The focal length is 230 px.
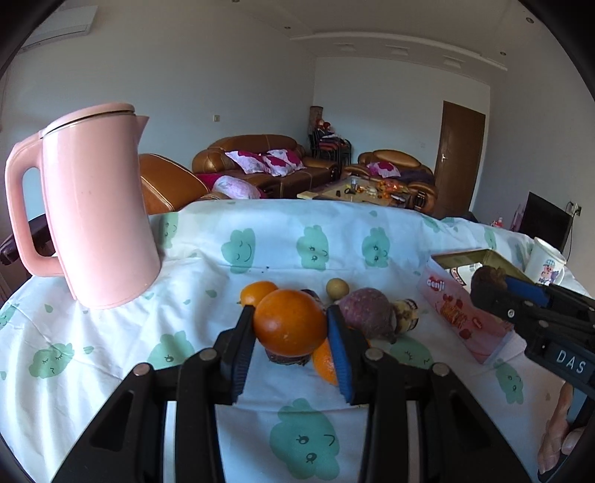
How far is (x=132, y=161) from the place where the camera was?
187 millimetres

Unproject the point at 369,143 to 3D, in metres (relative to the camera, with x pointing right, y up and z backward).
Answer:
(1.520, 2.137, -3.822)

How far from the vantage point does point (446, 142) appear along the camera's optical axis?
10.236 feet

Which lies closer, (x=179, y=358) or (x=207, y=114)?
(x=179, y=358)

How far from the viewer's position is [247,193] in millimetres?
1280

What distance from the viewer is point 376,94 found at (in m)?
3.326

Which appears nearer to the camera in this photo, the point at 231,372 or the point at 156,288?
the point at 231,372

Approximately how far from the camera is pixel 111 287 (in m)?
0.192

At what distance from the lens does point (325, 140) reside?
372.7 centimetres

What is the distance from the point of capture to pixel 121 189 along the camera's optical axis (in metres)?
0.179

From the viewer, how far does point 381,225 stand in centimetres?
31.5

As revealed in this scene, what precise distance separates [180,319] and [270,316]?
0.453ft

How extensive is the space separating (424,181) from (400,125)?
1.319 meters

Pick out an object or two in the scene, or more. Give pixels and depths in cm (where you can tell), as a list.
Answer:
- pink kettle (93, 208)
- white mug (545, 262)
- tin box (461, 308): 19.2 cm

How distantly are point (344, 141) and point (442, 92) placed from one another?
7.581 feet

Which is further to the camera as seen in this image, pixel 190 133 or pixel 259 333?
pixel 190 133

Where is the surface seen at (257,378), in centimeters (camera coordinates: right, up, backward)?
(-2.5, -9.5, -15.5)

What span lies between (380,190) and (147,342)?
220.6cm
